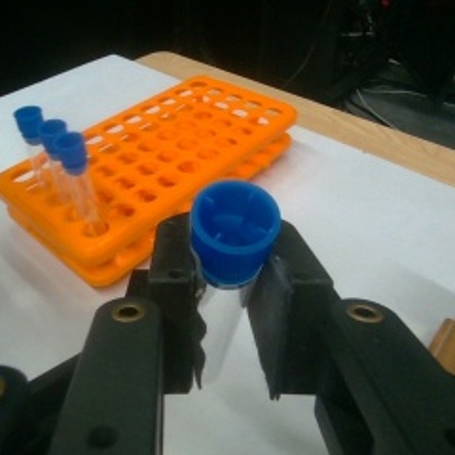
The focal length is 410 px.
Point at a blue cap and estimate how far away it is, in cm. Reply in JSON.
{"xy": [236, 211], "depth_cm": 8.7}
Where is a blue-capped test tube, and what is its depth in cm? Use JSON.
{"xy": [69, 143], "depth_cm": 22.1}
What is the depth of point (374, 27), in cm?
167.7
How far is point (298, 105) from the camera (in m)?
0.52
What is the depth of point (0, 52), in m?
1.11
